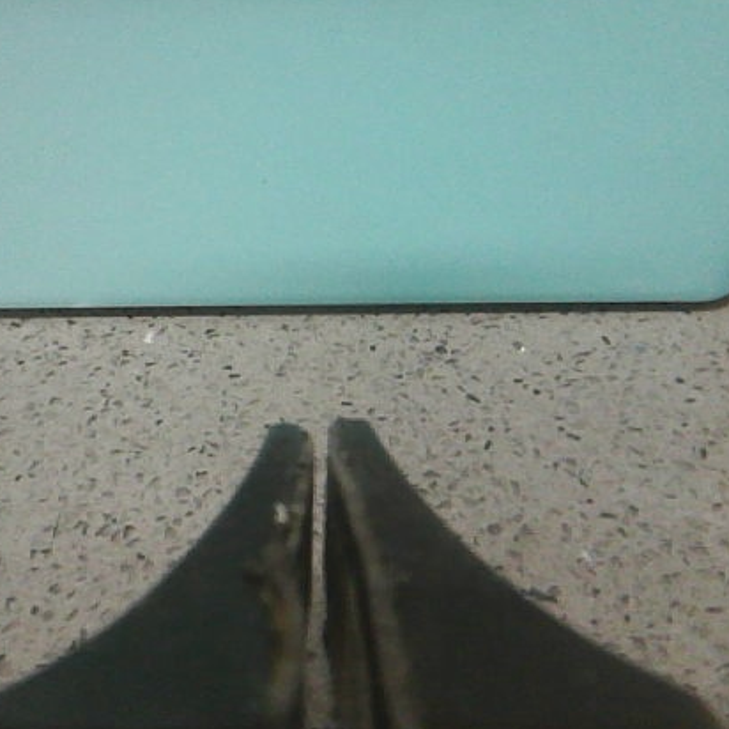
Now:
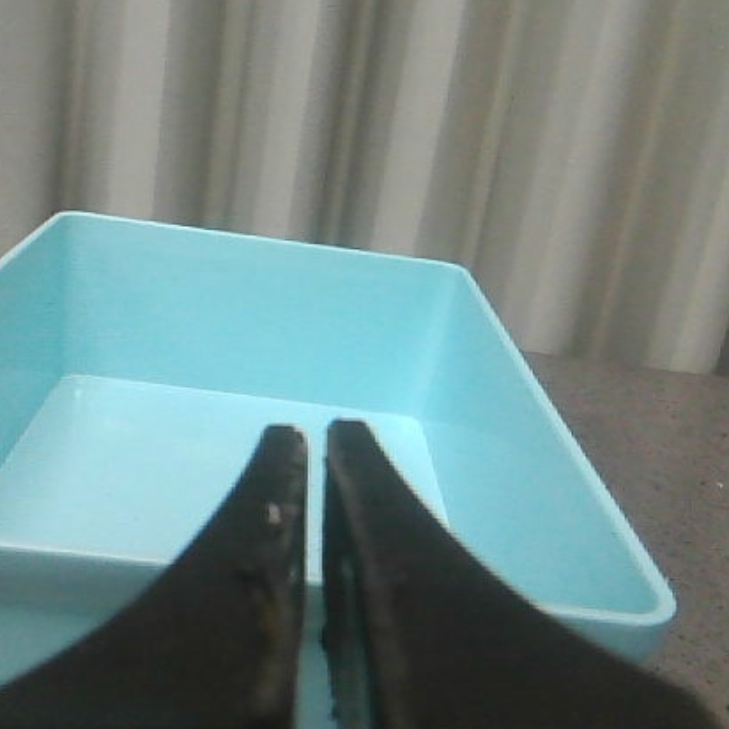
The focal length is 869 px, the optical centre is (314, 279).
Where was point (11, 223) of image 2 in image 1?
out of view
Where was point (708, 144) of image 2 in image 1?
out of view
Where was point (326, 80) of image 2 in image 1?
out of view
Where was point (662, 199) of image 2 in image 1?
out of view
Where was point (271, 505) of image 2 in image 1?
on the gripper
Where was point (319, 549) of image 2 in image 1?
moved
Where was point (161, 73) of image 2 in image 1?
out of view
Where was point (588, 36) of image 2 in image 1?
out of view
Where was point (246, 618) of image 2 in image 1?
on the gripper
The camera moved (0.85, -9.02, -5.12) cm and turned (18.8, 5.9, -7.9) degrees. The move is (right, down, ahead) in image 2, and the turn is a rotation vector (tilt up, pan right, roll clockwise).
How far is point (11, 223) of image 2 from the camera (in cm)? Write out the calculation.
Same point in image 1: out of view, so can't triangulate
Depth by eye ≈ 64.0 cm
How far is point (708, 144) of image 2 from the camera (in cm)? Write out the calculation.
Same point in image 1: out of view, so can't triangulate
Depth by eye ≈ 66.6 cm
